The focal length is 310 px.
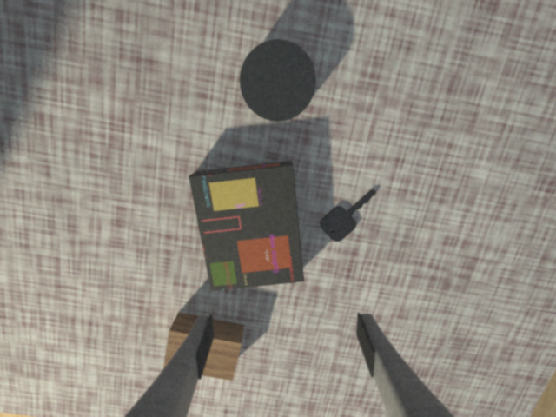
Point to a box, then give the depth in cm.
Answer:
(248,225), 25.2 cm

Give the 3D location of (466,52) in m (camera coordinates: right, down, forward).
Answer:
(0.145, -0.120, 0.239)

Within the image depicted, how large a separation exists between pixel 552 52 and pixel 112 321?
0.447 m

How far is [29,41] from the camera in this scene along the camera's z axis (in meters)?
0.234

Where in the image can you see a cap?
(277, 80)

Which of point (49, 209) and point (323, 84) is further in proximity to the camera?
point (49, 209)

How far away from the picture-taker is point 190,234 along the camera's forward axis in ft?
0.917

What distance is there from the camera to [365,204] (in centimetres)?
27.3

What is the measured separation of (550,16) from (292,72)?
0.658 ft

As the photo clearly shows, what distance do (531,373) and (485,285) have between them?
127mm

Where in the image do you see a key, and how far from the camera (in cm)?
[342, 219], 27.3 cm

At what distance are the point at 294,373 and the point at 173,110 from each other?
0.282 metres

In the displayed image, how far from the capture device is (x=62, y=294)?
0.296 meters

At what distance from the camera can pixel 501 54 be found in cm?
24.0

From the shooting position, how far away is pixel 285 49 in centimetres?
21.6

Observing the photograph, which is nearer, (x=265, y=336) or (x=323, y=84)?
(x=323, y=84)

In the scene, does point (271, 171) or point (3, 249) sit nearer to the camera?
point (271, 171)

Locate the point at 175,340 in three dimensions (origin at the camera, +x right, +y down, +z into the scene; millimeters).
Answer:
(-93, 120, 280)

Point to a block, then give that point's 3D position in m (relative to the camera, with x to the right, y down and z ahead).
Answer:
[220,349], at (-0.053, 0.129, 0.283)

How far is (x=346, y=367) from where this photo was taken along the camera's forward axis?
323mm

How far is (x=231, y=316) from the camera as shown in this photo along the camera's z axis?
304mm
